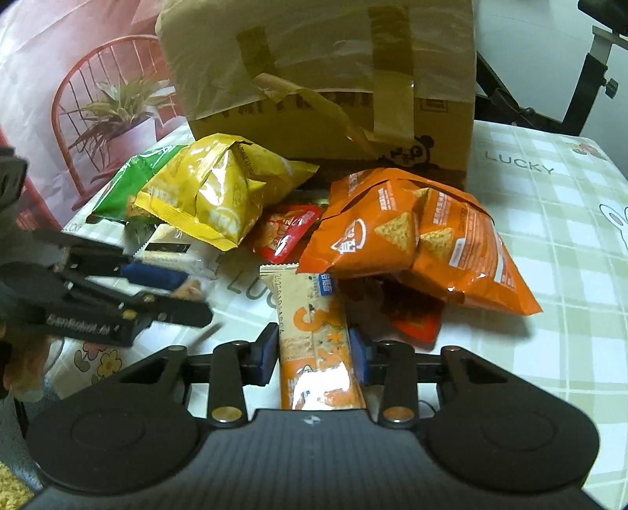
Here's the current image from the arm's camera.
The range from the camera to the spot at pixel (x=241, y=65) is twenty-one centimetres.
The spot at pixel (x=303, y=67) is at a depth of nineteen centimetres.
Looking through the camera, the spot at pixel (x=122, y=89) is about fifty-one centimetres away.
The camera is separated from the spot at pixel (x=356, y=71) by eighteen centimetres.
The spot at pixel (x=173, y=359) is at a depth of eight centimetres.
